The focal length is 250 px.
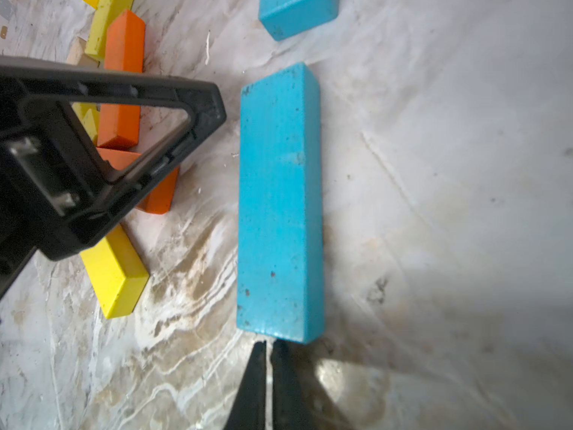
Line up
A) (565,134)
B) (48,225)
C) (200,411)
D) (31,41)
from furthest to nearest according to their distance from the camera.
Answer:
(31,41) → (200,411) → (48,225) → (565,134)

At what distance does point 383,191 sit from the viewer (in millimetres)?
86

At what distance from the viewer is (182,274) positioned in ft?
0.429

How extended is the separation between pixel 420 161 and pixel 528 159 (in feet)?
0.080

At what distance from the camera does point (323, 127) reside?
0.325 feet

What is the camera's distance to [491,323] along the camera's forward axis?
0.228ft

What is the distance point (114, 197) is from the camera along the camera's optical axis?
0.319ft

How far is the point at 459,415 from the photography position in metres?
0.071

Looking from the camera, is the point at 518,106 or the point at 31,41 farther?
the point at 31,41

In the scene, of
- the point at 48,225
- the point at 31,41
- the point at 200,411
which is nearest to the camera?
the point at 48,225

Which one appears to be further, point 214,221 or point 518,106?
point 214,221

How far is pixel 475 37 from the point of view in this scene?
0.078m

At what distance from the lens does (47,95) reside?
0.074 m

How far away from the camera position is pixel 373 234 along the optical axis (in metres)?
0.086

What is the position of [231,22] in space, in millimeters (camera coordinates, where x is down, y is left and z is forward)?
(-96, 30, 132)

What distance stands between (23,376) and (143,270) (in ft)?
0.716

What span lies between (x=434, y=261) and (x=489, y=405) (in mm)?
35

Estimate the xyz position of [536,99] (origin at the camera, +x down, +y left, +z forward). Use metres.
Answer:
(-0.028, -0.065, 0.070)

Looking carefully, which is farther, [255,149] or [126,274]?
[126,274]

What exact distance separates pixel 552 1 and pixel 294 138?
7.4 centimetres

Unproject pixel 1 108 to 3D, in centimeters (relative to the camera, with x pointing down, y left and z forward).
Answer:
(-3.0, 8.5, 6.9)

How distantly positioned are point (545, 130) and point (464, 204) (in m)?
0.024
